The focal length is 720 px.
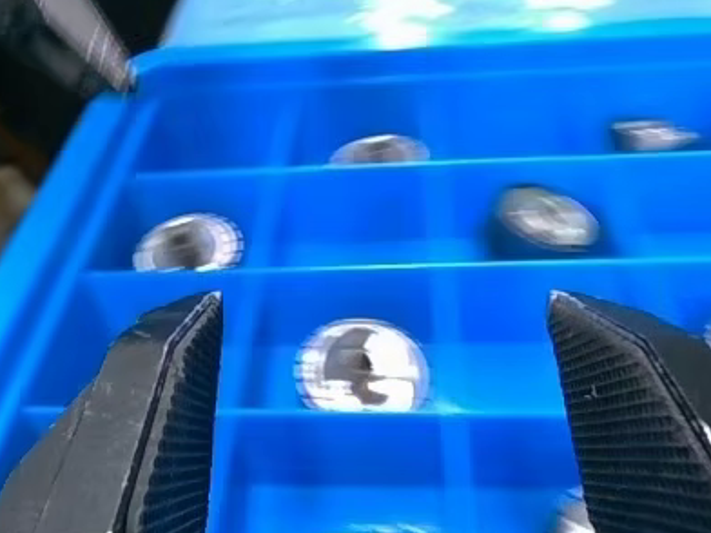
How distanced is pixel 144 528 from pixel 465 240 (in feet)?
0.617

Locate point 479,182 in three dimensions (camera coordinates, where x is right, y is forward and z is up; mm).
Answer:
(40, 235, 27)

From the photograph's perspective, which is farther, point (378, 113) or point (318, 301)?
point (378, 113)

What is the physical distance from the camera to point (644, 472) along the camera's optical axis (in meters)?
0.080

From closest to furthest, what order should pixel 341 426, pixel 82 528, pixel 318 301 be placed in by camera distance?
pixel 82 528 < pixel 341 426 < pixel 318 301

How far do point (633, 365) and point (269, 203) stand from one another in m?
0.168

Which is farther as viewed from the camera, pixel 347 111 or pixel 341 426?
pixel 347 111

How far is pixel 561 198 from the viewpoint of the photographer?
0.759ft

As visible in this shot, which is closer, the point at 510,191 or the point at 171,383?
the point at 171,383

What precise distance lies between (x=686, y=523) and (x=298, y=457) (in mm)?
122

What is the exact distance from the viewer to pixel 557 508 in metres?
0.180

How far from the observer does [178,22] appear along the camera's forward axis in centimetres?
42.3

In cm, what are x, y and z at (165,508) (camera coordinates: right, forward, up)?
(-1.8, 6.9, -2.4)

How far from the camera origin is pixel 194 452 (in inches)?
3.17

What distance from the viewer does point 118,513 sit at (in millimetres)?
61

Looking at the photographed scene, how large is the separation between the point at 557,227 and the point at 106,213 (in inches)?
5.56

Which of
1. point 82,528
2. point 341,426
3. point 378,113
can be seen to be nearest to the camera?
point 82,528

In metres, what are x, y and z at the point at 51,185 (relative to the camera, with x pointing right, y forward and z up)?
(-0.095, 0.216, 0.025)

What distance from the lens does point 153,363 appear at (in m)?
0.076

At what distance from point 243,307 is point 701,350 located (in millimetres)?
145

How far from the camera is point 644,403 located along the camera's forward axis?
79 mm

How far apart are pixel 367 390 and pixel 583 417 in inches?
3.87

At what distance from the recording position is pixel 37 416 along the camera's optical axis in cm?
16.8
